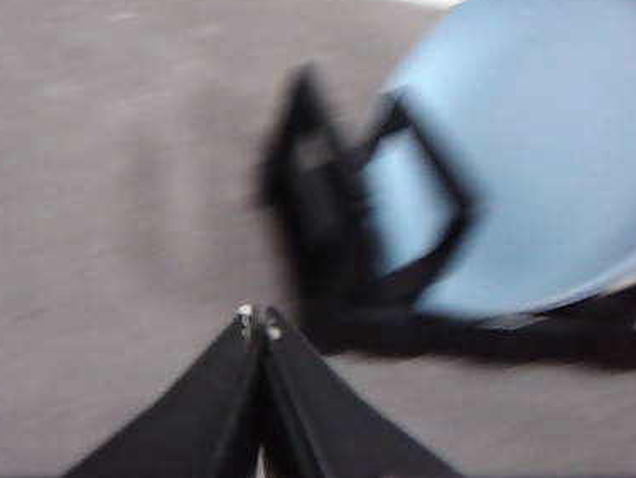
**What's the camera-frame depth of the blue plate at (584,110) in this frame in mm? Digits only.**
365

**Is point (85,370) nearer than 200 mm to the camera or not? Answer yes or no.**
No

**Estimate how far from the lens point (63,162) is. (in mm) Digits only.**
382

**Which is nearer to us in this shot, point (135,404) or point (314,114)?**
point (135,404)

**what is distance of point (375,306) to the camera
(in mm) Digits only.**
331

